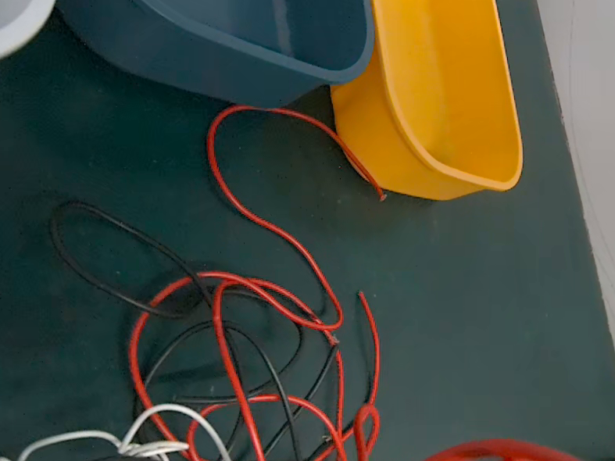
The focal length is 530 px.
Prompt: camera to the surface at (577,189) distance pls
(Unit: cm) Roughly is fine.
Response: Roughly 64 cm.

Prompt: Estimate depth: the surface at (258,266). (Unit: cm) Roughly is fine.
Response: Roughly 31 cm.

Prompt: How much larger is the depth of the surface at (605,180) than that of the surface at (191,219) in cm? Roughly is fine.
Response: Roughly 38 cm.

